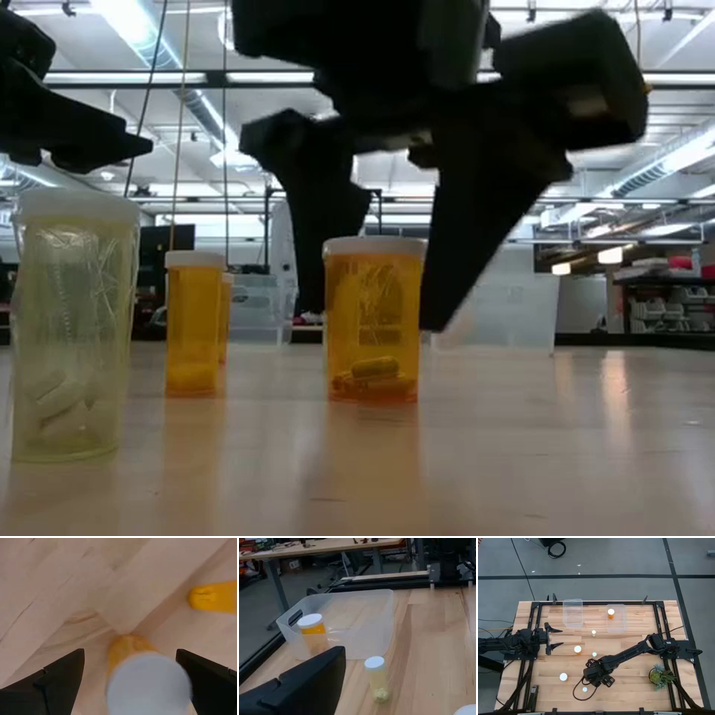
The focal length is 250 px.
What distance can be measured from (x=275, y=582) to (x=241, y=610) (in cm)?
115.9

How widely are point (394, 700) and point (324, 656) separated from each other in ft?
0.898

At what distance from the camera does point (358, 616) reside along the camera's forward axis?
590 mm

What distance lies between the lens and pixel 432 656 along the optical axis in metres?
0.414

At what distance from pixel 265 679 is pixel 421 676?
0.266 meters

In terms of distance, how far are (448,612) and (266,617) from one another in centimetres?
317.9

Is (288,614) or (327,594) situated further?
(327,594)

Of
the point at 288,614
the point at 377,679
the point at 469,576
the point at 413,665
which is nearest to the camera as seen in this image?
the point at 377,679

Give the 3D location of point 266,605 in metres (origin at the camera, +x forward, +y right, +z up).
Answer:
(3.841, -1.250, 0.302)

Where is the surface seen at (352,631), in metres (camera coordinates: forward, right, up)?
(0.442, -0.006, -0.009)

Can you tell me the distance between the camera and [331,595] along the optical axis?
1.914 feet

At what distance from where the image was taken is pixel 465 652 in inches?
15.91

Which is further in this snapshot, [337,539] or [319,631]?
[337,539]

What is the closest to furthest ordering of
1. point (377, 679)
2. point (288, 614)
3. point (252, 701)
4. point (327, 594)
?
point (252, 701) < point (377, 679) < point (288, 614) < point (327, 594)

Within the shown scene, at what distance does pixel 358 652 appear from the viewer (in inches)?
18.21

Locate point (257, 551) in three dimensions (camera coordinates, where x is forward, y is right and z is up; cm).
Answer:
(284.4, -102.7, 79.0)

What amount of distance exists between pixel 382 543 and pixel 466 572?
1534 mm

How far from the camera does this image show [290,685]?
0.075m

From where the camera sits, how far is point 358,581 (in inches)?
33.63

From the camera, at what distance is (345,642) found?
1.491ft

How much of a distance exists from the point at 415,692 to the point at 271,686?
0.305 m

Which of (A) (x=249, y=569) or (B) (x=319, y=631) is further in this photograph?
(A) (x=249, y=569)

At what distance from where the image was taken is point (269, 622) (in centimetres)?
326.2
